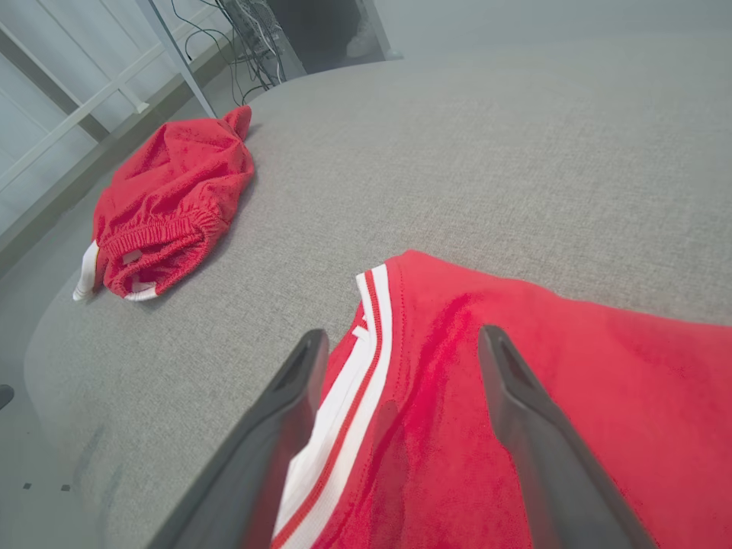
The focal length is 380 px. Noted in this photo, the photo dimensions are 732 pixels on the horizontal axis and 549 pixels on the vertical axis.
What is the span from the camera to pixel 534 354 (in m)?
0.130

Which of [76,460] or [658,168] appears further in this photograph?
[76,460]

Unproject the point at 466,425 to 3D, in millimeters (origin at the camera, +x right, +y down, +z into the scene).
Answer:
(36, 54, 128)

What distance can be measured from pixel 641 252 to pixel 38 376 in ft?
1.586

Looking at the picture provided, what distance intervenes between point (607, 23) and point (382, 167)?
1.502 feet

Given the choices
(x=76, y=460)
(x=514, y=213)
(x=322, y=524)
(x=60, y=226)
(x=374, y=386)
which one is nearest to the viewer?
(x=322, y=524)

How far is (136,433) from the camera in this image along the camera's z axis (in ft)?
0.807

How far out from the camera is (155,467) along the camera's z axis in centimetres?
22.1

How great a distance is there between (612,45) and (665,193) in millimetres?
168

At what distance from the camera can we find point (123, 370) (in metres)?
0.291

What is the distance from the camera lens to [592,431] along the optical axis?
11.1 centimetres

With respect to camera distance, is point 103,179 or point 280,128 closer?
point 280,128

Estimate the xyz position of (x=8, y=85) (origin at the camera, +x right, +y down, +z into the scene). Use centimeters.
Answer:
(-137.1, -72.4, 154.6)

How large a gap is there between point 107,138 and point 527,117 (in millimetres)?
2064

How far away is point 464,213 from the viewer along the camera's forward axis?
8.32 inches

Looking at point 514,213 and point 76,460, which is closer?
point 514,213

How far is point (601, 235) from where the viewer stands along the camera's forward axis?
161 mm

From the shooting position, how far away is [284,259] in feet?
0.874

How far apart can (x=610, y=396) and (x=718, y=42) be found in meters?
0.252

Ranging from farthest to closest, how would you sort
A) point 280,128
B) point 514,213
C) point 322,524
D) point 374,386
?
1. point 280,128
2. point 514,213
3. point 374,386
4. point 322,524

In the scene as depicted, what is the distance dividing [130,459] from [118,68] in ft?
6.648

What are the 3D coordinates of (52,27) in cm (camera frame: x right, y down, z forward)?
(-121.1, -95.6, 156.2)

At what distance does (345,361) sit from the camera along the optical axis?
0.164 metres
